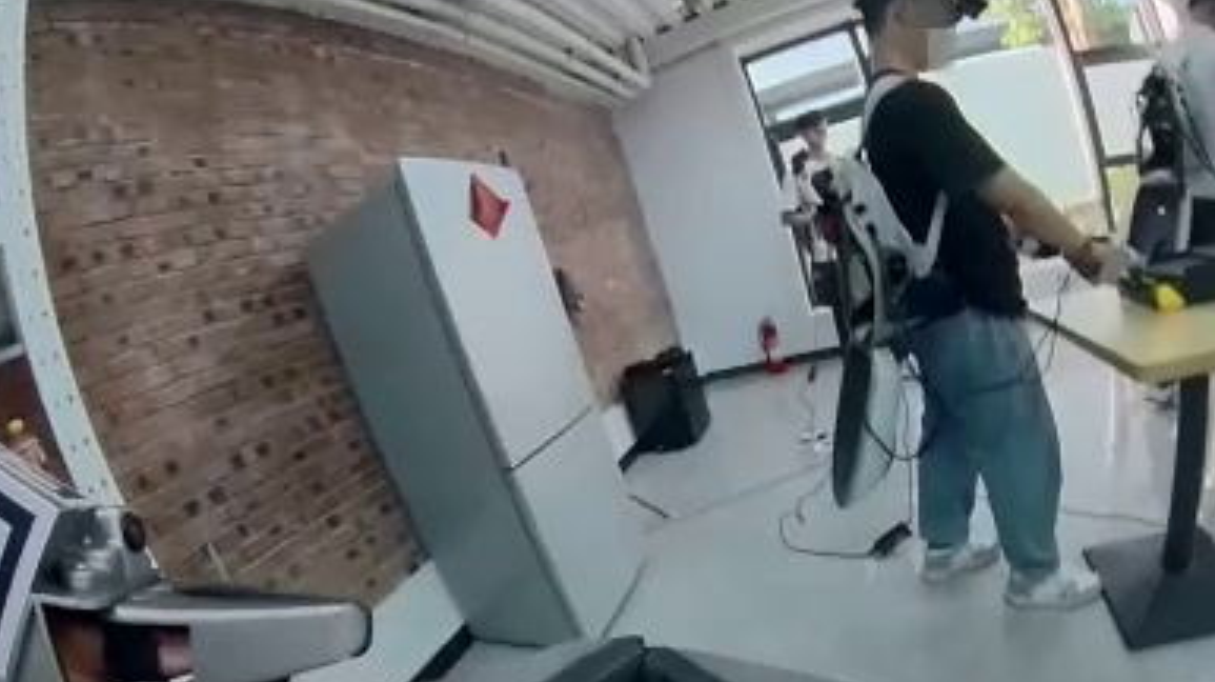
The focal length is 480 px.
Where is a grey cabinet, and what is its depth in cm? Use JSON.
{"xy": [478, 402], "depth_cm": 116.2}
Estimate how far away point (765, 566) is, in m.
1.56
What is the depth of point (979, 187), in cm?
74.2
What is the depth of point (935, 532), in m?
1.18
